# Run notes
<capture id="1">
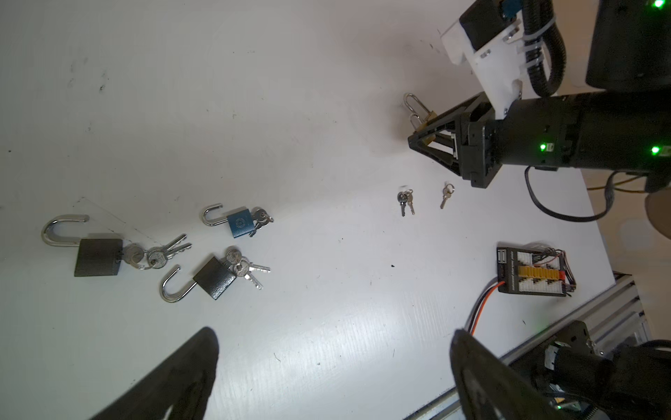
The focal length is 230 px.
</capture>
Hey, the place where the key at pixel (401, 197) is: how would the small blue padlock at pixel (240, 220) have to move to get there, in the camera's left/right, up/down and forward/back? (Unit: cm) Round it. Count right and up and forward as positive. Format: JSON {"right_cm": 20, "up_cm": 3, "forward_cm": 8}
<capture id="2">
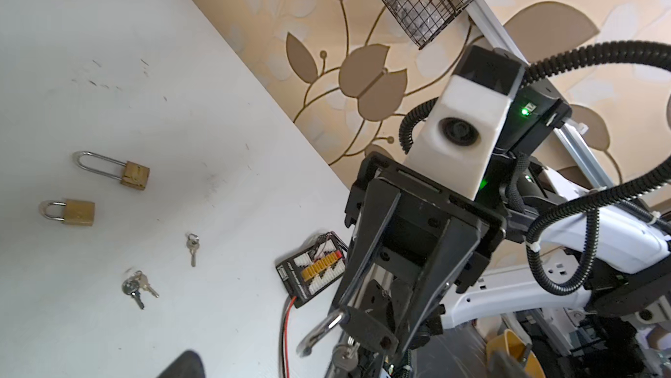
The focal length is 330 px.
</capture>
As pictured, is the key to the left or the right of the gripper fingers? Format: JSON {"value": "left"}
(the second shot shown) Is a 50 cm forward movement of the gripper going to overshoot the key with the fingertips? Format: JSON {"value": true}
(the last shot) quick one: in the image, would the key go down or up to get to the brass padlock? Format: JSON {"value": "up"}
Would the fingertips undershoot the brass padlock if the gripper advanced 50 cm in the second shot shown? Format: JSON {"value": false}
